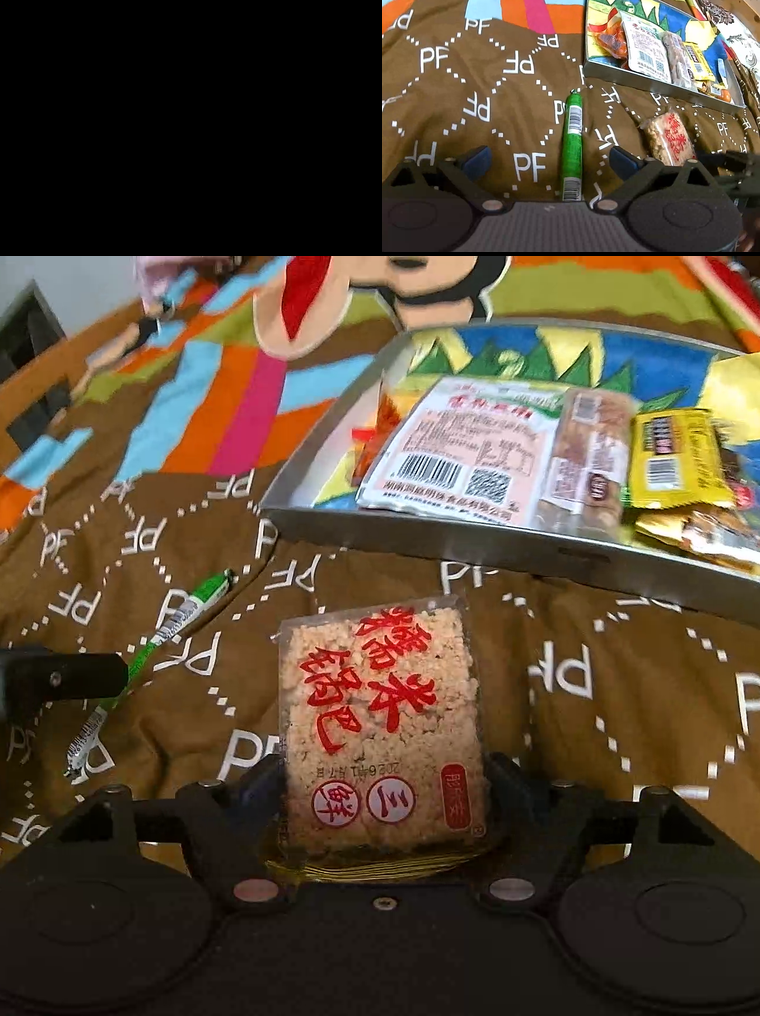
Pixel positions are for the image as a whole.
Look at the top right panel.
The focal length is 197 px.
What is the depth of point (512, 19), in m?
0.241
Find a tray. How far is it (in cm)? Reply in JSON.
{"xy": [654, 89], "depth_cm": 25.8}
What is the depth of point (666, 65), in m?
0.286
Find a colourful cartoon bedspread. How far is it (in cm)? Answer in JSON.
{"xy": [468, 76], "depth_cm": 17.4}
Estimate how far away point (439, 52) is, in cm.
17.0
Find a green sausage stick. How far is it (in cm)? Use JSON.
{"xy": [572, 144], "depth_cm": 17.8}
